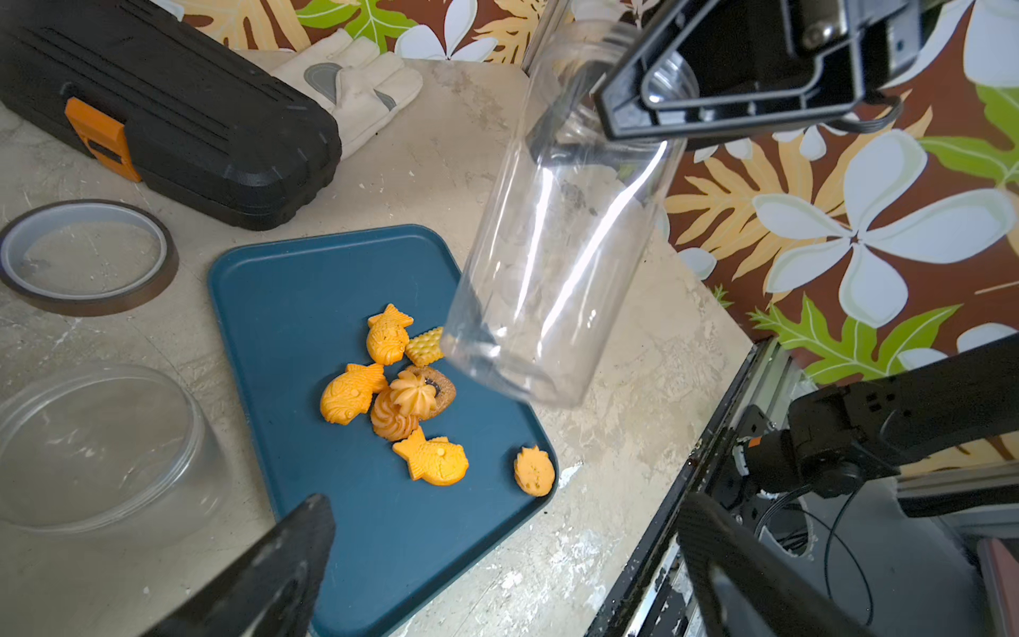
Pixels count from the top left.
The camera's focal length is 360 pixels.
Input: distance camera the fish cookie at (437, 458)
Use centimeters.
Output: Around 29.3 centimeters.
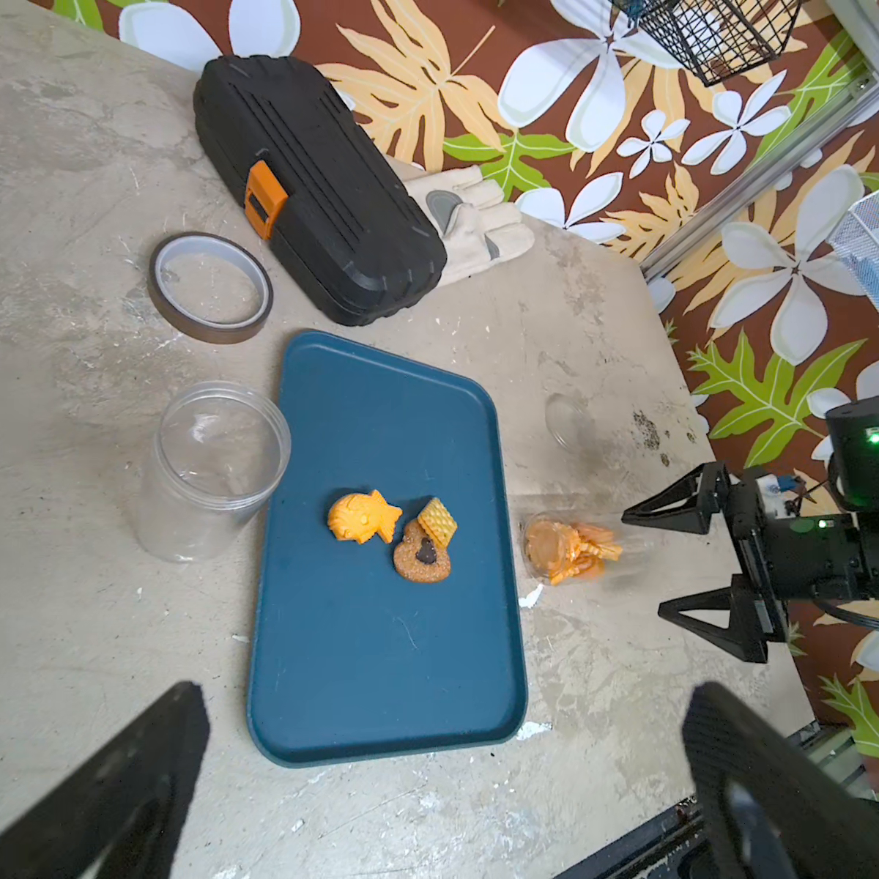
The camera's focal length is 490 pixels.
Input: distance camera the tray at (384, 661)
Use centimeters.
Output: Around 36.0 centimeters.
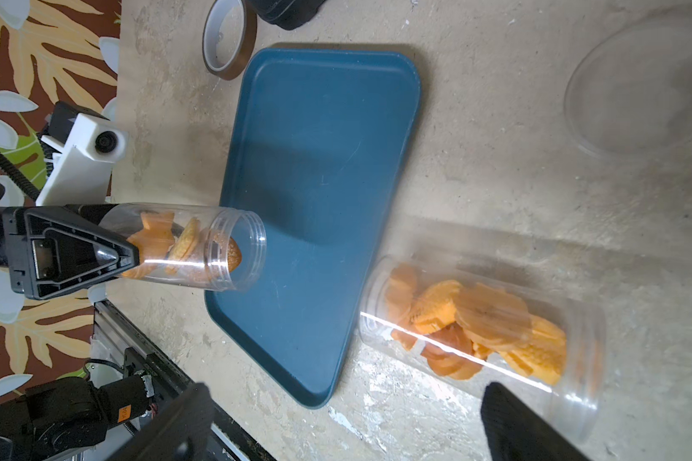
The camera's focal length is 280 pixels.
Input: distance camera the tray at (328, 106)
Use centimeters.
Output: Around 27.0 centimeters.
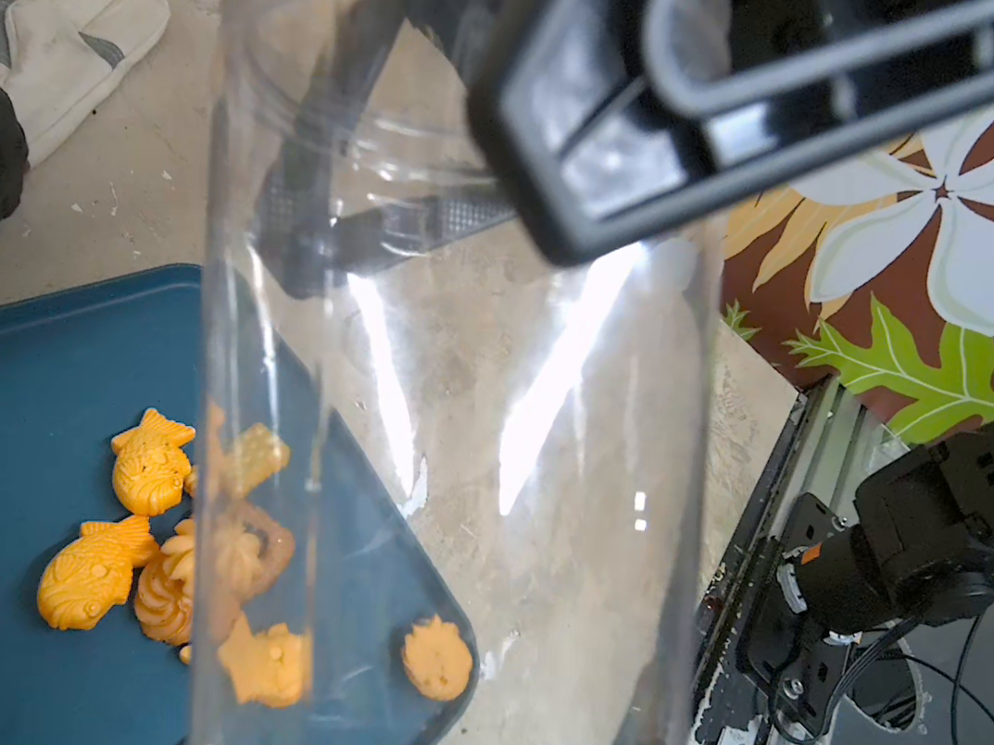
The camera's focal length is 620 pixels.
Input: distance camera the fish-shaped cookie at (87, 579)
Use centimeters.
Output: Around 27.9 centimeters.
